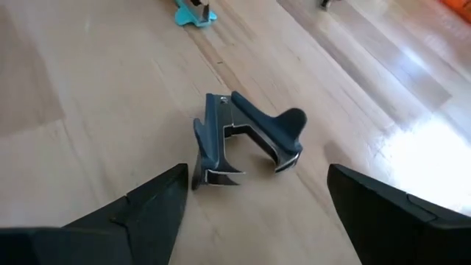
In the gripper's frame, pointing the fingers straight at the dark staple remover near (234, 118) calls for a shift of 1 centimeter to the left and 2 centimeters up.
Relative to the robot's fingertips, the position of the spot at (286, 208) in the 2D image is lower.
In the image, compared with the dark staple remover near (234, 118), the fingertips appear lower.
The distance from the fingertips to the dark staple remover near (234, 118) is 3 centimeters.
